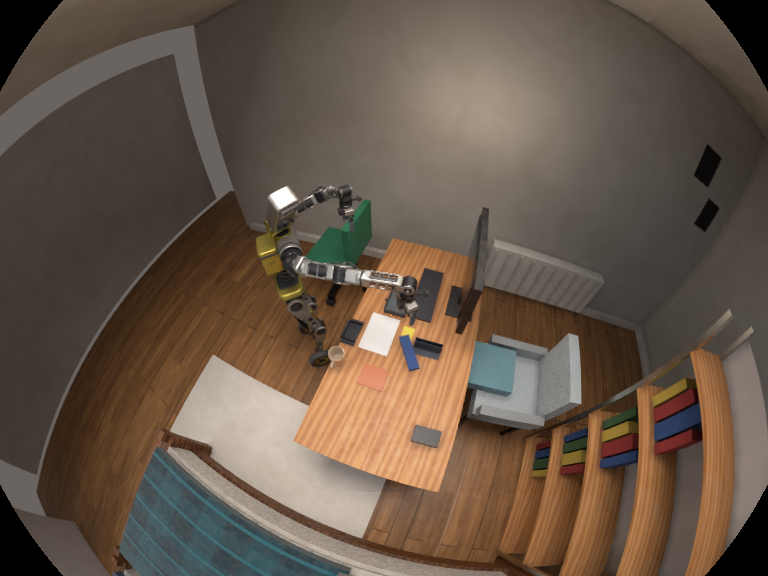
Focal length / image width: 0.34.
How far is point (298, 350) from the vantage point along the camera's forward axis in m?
2.26

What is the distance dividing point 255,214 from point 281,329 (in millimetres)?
1838

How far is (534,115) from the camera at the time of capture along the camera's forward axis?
137.1cm

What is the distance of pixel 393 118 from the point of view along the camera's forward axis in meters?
1.79

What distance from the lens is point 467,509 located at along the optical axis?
1378 millimetres

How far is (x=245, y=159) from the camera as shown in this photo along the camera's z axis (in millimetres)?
2538

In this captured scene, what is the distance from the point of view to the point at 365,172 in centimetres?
227.2

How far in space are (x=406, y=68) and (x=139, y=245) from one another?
4.37 metres

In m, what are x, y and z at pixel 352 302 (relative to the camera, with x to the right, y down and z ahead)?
(-0.319, 0.147, 2.617)

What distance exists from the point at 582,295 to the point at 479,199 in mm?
1553

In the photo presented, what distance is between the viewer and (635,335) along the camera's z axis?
7.342 feet

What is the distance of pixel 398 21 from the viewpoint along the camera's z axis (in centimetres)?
114.3

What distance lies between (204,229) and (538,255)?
4708 millimetres

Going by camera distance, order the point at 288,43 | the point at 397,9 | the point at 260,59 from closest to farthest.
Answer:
the point at 397,9
the point at 288,43
the point at 260,59

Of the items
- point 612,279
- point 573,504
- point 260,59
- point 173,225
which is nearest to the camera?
point 573,504

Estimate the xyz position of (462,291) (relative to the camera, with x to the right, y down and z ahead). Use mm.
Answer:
(462, 21, 1485)

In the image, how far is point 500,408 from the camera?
4.290ft

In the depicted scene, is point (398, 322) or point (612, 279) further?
point (612, 279)

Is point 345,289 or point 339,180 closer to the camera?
point 339,180

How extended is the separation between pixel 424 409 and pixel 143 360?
10.277ft

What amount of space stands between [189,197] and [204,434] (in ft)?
12.92

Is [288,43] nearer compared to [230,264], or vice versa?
[288,43]

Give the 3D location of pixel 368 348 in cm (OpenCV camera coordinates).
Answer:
(-9.0, 35.3, 148.6)
